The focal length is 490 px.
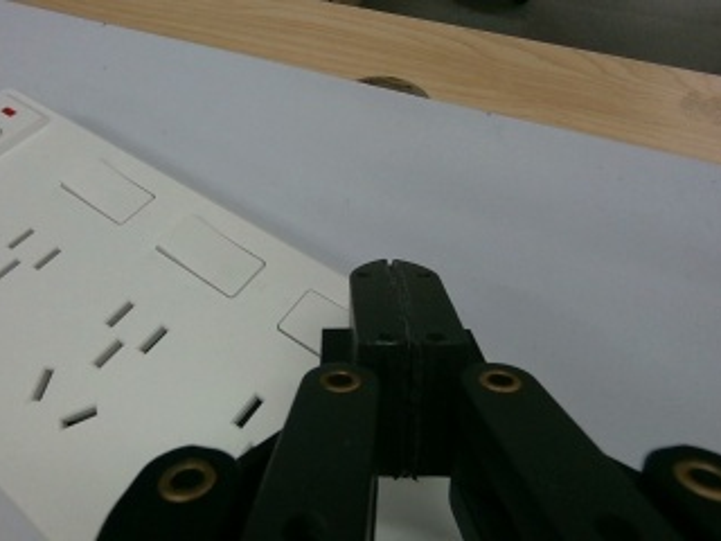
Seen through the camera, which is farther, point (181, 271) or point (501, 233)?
point (501, 233)

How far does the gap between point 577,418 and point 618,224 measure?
0.242ft

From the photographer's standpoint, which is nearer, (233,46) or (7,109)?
(7,109)

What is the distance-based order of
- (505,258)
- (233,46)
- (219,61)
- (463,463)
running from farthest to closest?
(233,46), (219,61), (505,258), (463,463)

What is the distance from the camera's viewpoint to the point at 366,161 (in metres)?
0.189

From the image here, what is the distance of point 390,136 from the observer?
0.196m

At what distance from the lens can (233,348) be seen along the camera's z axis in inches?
4.58

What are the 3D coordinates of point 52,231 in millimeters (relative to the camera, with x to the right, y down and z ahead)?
(-88, -11, 137)

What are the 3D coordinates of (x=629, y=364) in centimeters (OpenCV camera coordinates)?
(7.6, 2.7, 14.1)

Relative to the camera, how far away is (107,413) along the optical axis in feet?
0.354

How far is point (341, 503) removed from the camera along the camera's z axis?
0.050m

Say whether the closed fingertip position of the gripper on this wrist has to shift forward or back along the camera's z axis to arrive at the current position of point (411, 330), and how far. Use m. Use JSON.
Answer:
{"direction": "back", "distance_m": 0.031}

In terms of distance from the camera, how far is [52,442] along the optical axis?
10.5 centimetres

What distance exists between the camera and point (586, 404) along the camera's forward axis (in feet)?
0.441

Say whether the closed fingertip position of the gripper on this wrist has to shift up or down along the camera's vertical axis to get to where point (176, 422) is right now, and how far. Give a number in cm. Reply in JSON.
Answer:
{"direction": "down", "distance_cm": 2.7}

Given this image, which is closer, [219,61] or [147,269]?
[147,269]

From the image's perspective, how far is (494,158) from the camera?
0.620ft

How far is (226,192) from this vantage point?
0.592ft

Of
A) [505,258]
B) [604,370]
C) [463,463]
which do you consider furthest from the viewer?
[505,258]

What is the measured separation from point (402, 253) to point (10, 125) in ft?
0.462

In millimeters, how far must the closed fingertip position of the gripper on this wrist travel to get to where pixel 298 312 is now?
23

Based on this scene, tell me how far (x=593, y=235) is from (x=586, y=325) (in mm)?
36

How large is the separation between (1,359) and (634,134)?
25.5 cm

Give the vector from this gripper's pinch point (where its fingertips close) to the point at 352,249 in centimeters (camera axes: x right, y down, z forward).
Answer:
(-0.8, -1.4, 5.3)

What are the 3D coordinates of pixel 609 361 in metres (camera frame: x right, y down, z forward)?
(0.071, 0.026, 0.141)

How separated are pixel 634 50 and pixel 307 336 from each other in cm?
155.8
